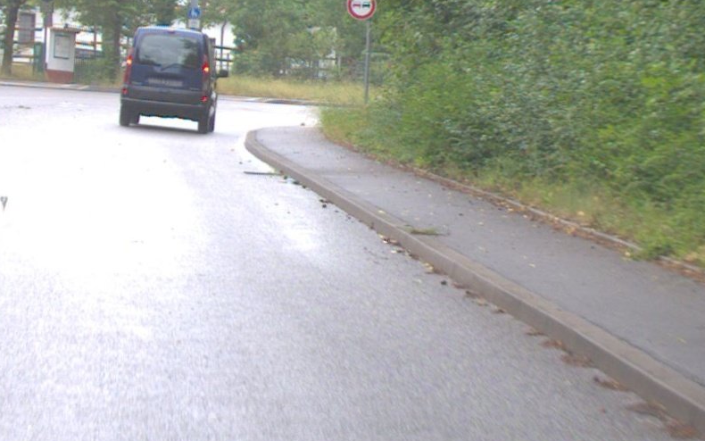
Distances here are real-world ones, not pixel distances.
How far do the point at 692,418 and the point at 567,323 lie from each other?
3.62m

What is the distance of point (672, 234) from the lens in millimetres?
21124

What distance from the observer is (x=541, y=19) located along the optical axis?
115 ft

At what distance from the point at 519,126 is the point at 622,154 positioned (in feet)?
19.3

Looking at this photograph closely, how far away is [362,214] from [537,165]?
379 centimetres

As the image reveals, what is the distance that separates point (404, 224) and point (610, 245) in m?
3.52

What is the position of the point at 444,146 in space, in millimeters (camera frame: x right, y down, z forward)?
(1102, -874, 36500)

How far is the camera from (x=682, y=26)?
1054 inches

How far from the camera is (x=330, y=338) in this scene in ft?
51.4

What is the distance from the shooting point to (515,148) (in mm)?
31987

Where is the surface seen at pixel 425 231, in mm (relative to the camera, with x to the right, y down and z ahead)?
(560, 86, 23735)

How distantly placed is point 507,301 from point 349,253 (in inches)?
145

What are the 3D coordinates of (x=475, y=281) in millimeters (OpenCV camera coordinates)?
(781, 389, 19545)

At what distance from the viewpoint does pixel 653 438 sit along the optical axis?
39.5 feet

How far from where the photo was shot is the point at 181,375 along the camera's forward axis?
45.2 ft

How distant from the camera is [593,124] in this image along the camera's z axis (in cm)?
2686

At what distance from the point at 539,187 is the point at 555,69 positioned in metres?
3.04

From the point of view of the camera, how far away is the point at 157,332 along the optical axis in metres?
15.4
